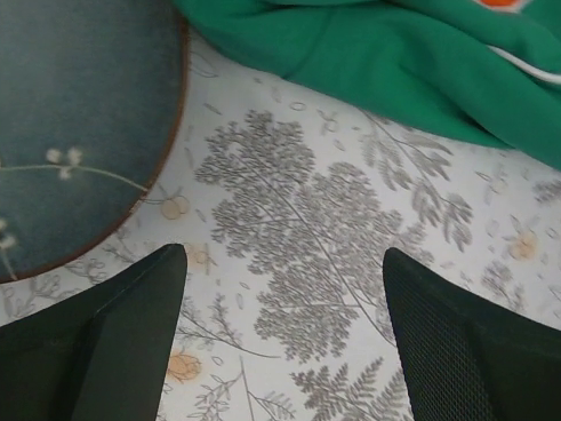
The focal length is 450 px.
Determine whether the dark teal plate at (58, 39) must be displaced right or left in the image frame to align with the gripper.
right
If the robot picked up the flowered table cover at (287, 190), which way would it have to carry it in the image to reach the dark teal plate at (58, 39), down or up?
up
To put the dark teal plate at (58, 39) where the flowered table cover at (287, 190) is, should it go right or left in the photo?
right
